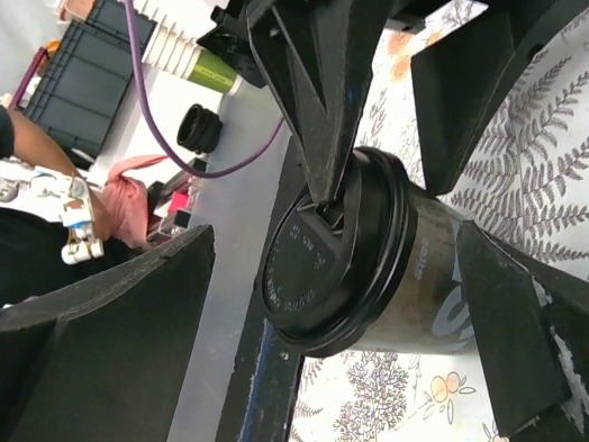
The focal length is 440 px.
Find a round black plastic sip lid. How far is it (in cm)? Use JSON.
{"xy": [333, 267], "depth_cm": 16.2}
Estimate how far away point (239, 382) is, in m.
0.41
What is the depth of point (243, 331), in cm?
45.0
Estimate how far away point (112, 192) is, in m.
1.04
